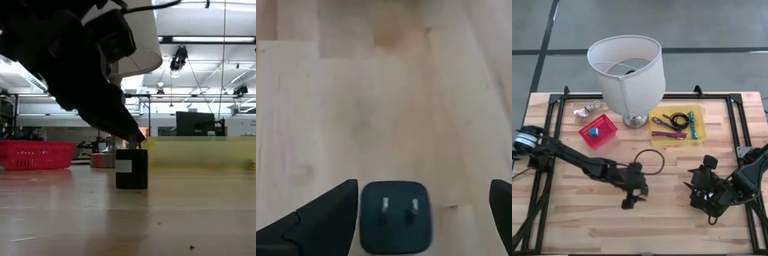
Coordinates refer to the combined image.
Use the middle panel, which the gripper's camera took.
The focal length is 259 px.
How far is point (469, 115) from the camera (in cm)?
19.2
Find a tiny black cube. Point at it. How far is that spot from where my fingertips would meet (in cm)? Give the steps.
Where the fingertips would meet: at (426, 190), depth ≈ 11.0 cm
Tiny black cube: at (393, 227), depth ≈ 10.9 cm
Forward = object depth - fingertip depth = 10.9 - 11.0 = -0.1 cm
Right of the fingertips ≈ -1.4 cm
Down from the fingertips ≈ 1.6 cm
Straight-line distance = sqrt(forward^2 + right^2 + down^2) = sqrt((-0.1)^2 + (-1.4)^2 + 1.6^2) = 2.1 cm
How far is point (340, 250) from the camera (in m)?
0.084
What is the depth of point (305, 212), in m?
0.073
